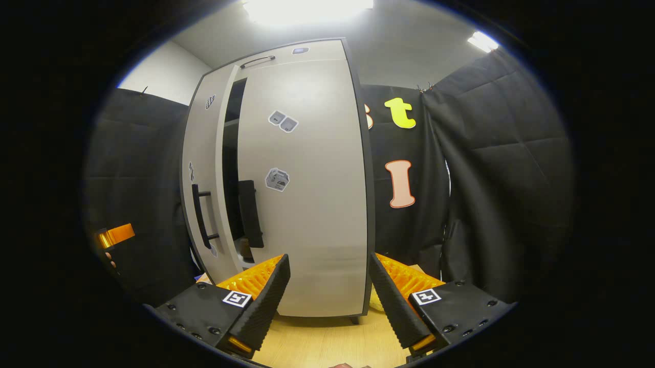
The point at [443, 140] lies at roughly 77.9 cm from the camera.
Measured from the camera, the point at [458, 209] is 70.7 cm away.
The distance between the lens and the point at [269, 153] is 26.4 cm.
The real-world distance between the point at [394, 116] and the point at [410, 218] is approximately 73.0 cm.
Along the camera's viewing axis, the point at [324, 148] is 27.9 cm out.
